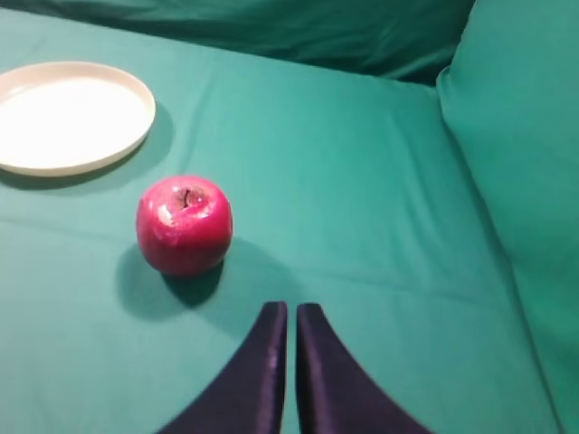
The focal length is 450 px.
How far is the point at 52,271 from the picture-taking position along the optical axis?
36.1 cm

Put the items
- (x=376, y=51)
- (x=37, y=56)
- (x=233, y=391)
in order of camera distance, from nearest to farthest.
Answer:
(x=233, y=391) < (x=37, y=56) < (x=376, y=51)

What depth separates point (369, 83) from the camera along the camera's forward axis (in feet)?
2.050

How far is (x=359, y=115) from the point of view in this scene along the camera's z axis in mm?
569

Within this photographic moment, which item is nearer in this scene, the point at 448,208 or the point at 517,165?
the point at 517,165

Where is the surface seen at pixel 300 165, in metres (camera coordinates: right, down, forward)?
(0.014, -0.049, 0.489)

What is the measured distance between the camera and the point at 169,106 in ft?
1.732

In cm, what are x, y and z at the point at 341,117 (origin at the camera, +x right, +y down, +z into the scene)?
(6.7, -11.6, 56.2)

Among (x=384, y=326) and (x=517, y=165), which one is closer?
(x=384, y=326)

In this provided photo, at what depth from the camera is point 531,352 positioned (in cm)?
37.1

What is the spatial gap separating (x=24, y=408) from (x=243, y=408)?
0.958 feet

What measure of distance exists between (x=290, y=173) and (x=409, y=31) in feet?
1.039

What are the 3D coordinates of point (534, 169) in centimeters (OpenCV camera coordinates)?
(21.1, -3.4, 38.7)

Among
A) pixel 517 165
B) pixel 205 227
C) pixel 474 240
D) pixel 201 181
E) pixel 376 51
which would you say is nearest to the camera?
pixel 205 227

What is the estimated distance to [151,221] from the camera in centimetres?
32.9

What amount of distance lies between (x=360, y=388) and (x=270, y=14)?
637 mm

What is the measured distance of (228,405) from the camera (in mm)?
73

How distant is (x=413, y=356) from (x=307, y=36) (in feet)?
1.575

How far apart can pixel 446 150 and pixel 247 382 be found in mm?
514

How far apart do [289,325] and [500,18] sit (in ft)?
1.282

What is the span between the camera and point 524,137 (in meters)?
0.407

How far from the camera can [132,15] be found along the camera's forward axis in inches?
25.71

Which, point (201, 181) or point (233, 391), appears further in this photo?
point (201, 181)
